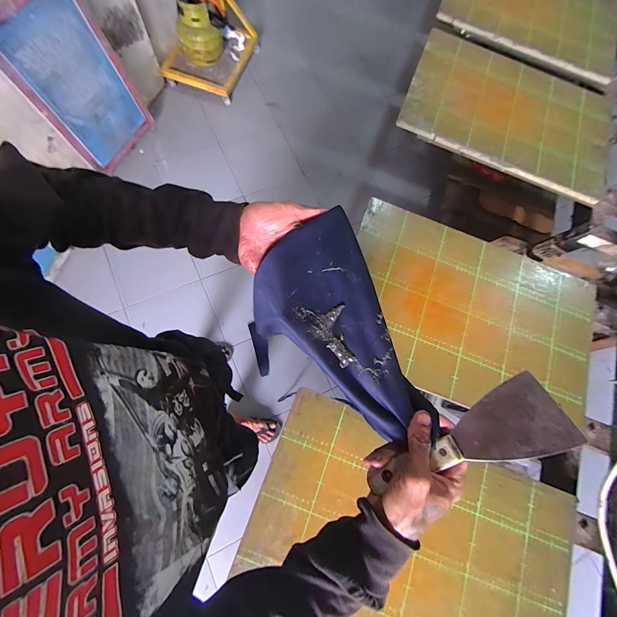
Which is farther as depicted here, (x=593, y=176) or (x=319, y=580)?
(x=593, y=176)

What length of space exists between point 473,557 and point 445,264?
576mm

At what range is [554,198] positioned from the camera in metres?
1.363

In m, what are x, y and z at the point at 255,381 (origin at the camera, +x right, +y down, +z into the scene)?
(-0.266, 0.367, 1.478)

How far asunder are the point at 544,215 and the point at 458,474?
1599mm

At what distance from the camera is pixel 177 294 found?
147.1cm

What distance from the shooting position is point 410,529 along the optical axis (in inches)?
10.49

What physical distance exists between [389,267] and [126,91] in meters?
1.586

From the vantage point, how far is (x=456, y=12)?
0.903 meters

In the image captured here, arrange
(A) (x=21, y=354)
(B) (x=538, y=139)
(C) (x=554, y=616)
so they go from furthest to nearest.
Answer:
1. (B) (x=538, y=139)
2. (C) (x=554, y=616)
3. (A) (x=21, y=354)

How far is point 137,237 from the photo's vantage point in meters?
0.362

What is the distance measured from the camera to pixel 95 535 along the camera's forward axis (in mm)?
203

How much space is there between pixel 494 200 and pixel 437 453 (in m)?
1.698

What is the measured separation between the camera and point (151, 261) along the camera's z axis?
1.429 metres

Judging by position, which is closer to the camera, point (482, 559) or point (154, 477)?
point (154, 477)

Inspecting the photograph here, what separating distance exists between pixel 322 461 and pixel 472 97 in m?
1.003

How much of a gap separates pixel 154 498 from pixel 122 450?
0.063m

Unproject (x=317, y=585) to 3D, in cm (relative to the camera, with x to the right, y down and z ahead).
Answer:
(0.9, 26.5, 28.1)

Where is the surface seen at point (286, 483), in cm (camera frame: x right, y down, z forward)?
(-4.1, 32.3, 54.0)

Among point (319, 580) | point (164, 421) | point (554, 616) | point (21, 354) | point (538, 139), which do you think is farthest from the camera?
point (538, 139)

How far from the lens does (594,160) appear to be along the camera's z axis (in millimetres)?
812

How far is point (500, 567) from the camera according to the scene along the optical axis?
53.0 centimetres

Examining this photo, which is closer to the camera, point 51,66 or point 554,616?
point 554,616
